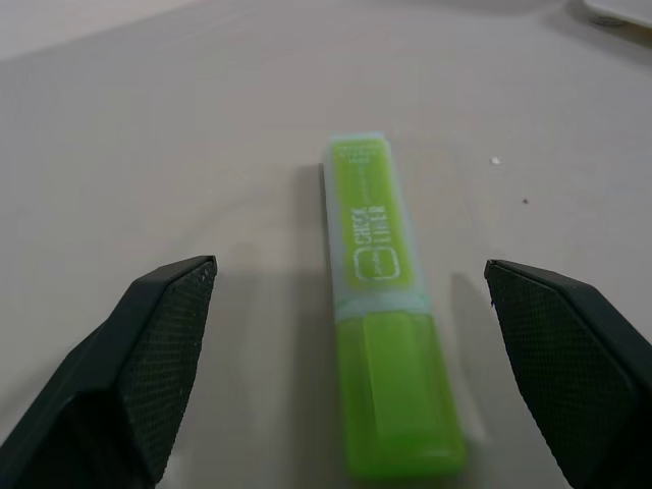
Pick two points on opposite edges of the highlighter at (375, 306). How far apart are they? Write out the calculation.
True size ≈ 2.4 cm
Opposite edges: (334, 310), (429, 302)
Size in pixels = √((429 − 334)² + (310 − 302)²) = 95 px
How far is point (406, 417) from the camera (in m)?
0.080
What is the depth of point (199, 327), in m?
0.087
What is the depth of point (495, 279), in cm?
9.4
